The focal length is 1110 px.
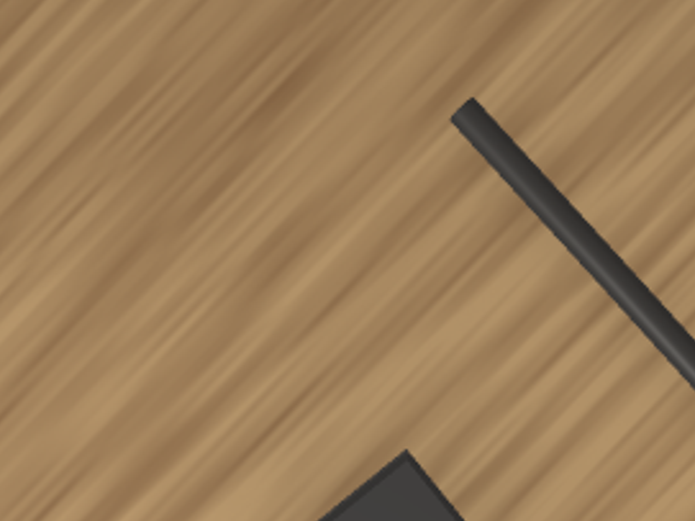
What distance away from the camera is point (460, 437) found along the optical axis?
22.9cm

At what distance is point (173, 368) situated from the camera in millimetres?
234

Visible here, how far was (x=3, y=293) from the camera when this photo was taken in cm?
23.8

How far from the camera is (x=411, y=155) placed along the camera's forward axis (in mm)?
239
